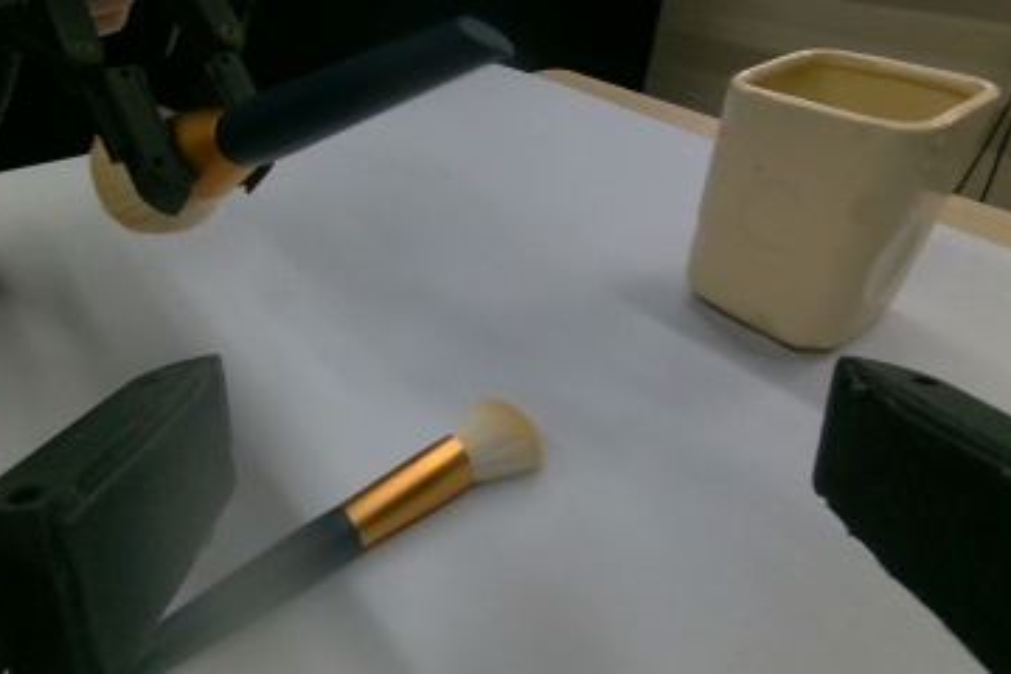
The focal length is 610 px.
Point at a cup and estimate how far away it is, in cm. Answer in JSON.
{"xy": [852, 133], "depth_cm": 22.0}
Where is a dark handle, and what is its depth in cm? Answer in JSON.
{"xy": [313, 105], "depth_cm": 14.5}
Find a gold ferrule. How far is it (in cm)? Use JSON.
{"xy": [414, 490], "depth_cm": 21.1}
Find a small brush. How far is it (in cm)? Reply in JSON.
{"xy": [492, 450], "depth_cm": 22.0}
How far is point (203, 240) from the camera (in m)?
0.380
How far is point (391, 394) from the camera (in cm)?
27.0
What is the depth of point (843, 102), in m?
0.288
